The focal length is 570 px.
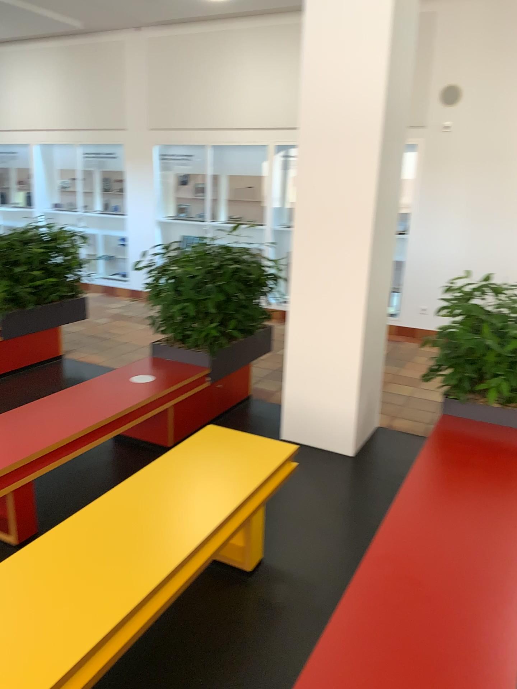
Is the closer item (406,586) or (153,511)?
(406,586)

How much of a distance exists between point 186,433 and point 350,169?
1.95 m

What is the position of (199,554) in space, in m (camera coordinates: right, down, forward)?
(-0.21, 0.78, 2.06)

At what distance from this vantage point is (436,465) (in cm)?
258

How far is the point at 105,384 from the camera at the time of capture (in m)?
3.46

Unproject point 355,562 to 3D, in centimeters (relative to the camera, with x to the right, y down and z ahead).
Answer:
(44, 102, 260)

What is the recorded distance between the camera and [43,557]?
1863mm

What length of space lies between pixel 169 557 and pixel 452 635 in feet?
2.94

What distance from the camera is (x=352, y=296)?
11.1ft

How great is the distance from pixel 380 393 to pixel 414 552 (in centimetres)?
291

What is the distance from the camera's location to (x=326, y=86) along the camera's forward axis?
3.20 meters

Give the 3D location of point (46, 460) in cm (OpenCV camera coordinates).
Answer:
(-98, 57, 266)

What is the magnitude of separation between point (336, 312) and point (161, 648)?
204cm

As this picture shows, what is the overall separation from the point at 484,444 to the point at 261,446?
110 centimetres

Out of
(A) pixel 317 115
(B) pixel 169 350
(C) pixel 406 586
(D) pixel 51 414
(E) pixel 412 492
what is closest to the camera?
(C) pixel 406 586

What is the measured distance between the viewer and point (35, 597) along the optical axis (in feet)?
5.48

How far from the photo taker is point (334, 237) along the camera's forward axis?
3.36 metres

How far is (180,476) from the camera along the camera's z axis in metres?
2.39

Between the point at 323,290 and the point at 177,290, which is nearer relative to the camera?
the point at 323,290

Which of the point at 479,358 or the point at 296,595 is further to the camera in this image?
the point at 479,358

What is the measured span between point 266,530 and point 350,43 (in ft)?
8.48

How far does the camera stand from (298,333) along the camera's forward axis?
3.62 metres

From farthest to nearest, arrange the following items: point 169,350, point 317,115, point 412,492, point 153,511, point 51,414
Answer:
point 169,350
point 317,115
point 51,414
point 412,492
point 153,511
